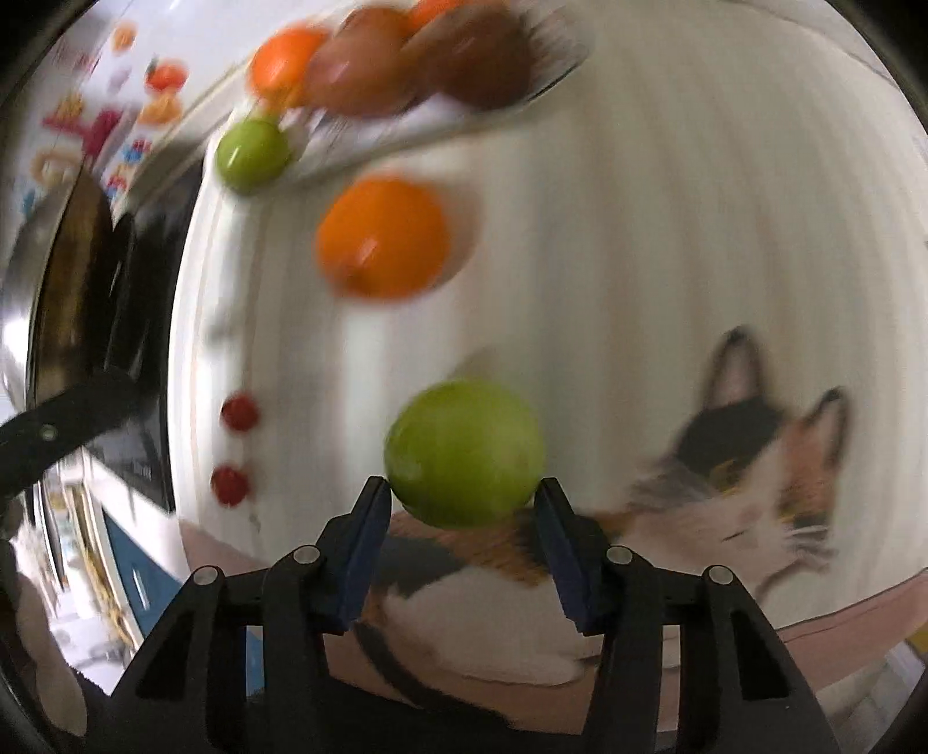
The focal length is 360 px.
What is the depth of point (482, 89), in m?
0.125
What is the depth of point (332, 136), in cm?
19.1
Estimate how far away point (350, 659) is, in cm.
19.1
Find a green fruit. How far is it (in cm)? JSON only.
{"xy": [465, 449], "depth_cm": 11.1}
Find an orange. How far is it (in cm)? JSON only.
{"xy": [381, 239], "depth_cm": 13.1}
